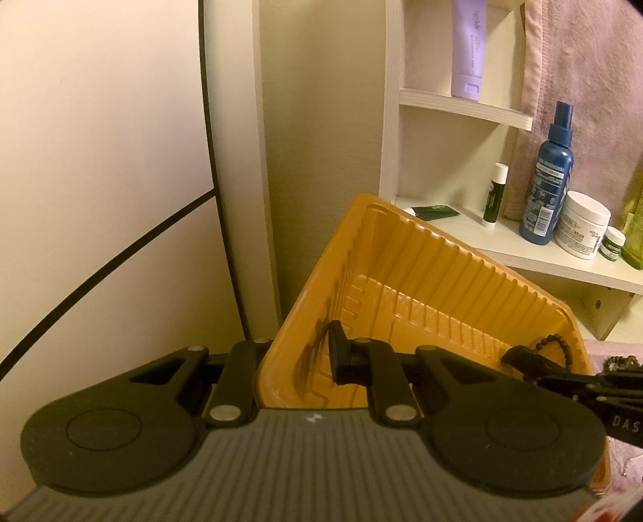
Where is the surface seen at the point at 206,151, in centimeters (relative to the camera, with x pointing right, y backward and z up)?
(-15.4, -39.0, 14.4)

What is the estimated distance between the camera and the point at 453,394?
0.204 feet

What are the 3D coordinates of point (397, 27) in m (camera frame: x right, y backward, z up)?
(0.072, -0.195, 0.193)

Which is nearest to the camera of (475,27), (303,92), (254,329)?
(475,27)

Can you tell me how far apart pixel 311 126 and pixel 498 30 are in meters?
0.283

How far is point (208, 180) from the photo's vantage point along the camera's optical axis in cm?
40.6

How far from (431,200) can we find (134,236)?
0.369 meters

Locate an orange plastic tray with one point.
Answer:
(442,281)

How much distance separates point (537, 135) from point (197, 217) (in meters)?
0.463

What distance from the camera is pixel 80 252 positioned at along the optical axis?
23.0cm

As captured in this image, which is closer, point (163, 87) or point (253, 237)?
point (163, 87)

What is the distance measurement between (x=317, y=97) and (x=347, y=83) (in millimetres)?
44

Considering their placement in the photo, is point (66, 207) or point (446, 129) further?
point (446, 129)

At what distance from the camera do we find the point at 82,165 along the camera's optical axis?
214mm

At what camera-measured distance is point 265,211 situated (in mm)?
439

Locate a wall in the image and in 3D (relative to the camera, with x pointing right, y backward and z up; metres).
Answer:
(101, 161), at (-0.215, -0.234, 0.091)

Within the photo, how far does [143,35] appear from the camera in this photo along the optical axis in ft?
0.740

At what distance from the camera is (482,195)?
0.333 metres

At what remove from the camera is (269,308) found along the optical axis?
545 mm
